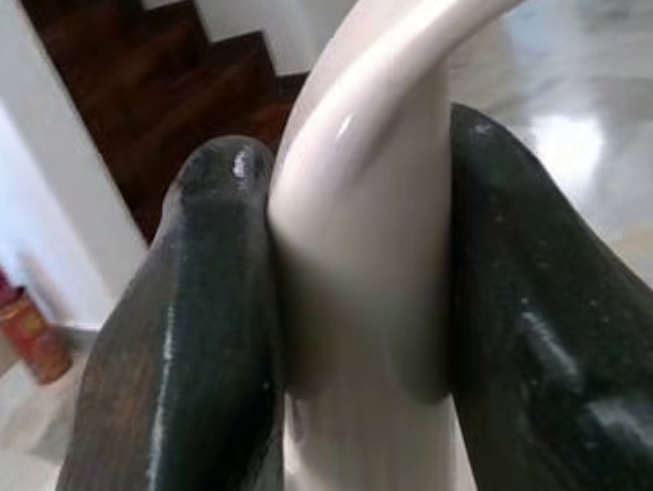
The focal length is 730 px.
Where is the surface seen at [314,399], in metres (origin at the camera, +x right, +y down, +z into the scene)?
(-0.001, 0.017, 0.084)

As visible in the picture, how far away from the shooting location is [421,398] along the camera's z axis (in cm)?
8.4

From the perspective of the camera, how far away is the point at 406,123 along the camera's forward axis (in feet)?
0.205

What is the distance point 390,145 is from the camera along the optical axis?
6.3 centimetres

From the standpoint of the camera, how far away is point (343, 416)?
8.4 cm

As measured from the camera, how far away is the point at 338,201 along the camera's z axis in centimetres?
6.6

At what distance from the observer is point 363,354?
77mm

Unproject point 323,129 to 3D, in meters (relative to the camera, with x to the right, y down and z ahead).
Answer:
(0.000, -0.010, 0.064)

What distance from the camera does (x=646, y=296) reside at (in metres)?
0.070

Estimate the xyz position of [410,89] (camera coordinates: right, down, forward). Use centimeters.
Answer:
(0.7, -1.3, 6.1)

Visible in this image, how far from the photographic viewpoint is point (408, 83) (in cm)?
6.0

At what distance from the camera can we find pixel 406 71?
0.195 feet
